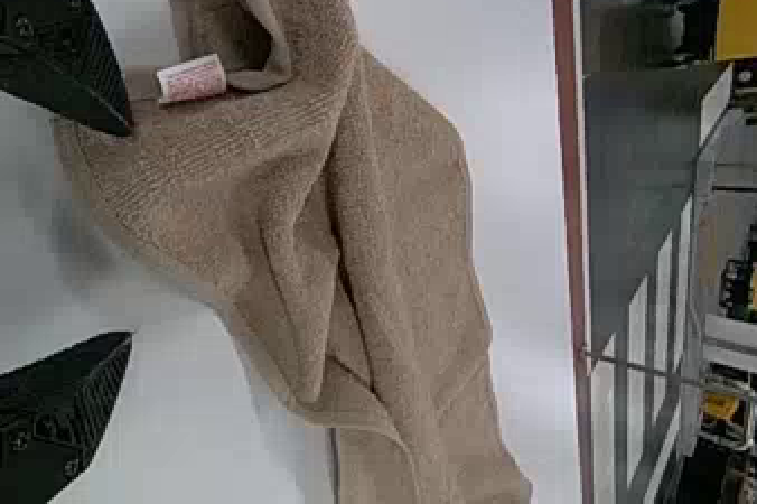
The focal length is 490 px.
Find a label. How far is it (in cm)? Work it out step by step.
Position in the image: (193, 81)
Endpoints: (161, 90), (223, 72)
Size in the image = √((223 − 161)² + (90 − 72)²) = 65 px
Real size ≈ 2.7 cm
Distance = focal length × real size / size in the image = 490 × 2.7 / 65 = 20.4 cm
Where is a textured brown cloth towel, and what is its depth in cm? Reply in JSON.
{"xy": [278, 191], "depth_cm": 23.0}
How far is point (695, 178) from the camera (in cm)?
533.4
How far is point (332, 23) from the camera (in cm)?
19.3
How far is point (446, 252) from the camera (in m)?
0.369
